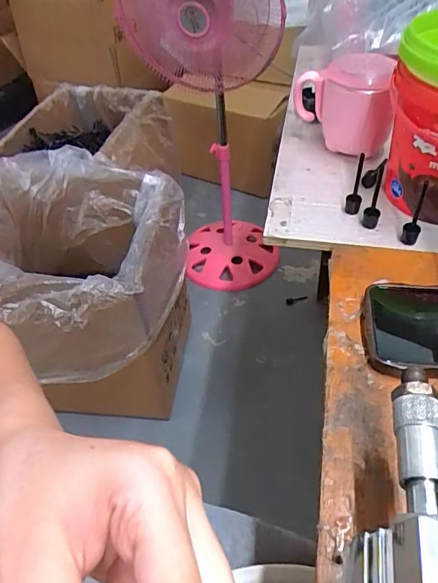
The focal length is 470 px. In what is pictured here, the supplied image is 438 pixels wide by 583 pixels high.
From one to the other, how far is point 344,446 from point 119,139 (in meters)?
1.01

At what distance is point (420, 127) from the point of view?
0.38 m

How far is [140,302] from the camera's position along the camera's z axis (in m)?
0.78

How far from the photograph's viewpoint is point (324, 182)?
48.6 cm

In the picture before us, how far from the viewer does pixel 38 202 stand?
0.98 meters

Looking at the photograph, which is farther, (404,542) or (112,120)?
(112,120)

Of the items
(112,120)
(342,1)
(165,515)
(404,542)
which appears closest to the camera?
(165,515)

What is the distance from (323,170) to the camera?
1.653ft

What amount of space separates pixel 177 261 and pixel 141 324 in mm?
181

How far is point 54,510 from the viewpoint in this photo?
5.97 inches

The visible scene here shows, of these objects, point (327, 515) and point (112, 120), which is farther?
point (112, 120)

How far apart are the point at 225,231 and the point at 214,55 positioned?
60.1cm

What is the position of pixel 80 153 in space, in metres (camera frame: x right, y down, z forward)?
(-0.292, -0.291, 0.990)

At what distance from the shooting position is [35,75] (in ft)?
6.17

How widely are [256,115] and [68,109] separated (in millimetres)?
568

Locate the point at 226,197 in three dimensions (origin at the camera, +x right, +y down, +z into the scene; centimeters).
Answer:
(2.3, -27.1, 135.1)

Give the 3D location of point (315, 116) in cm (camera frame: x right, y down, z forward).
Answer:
(11.2, -20.4, 53.9)

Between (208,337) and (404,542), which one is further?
(208,337)

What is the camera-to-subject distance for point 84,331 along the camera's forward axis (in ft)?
2.48

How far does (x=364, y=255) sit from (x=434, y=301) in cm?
13.1

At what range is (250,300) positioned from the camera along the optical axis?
132.6 centimetres

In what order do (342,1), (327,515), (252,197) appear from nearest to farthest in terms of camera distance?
(327,515)
(342,1)
(252,197)

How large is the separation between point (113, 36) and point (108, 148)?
683 millimetres
